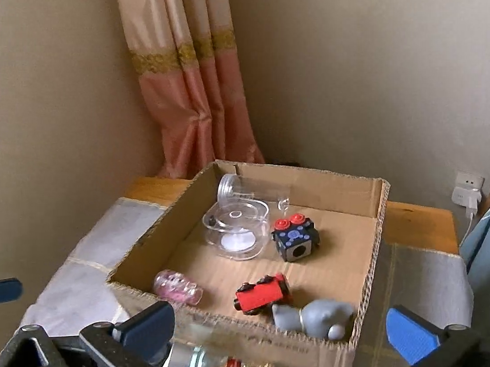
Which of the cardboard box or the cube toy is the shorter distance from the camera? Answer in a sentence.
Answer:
Measured from the camera, the closer of the cardboard box and the cube toy is the cardboard box.
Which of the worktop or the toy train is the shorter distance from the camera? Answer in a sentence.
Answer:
Measured from the camera, the closer of the worktop and the toy train is the toy train.
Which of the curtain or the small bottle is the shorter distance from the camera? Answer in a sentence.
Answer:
Measured from the camera, the closer of the curtain and the small bottle is the small bottle.
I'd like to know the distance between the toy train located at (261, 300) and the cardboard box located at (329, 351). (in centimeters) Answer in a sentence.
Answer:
Between the toy train and the cardboard box, the distance is 9.0 centimetres.
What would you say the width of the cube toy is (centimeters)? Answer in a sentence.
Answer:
The true width of the cube toy is 5.3 centimetres.
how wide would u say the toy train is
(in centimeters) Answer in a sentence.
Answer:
In reality, the toy train is 2.6 centimetres wide.
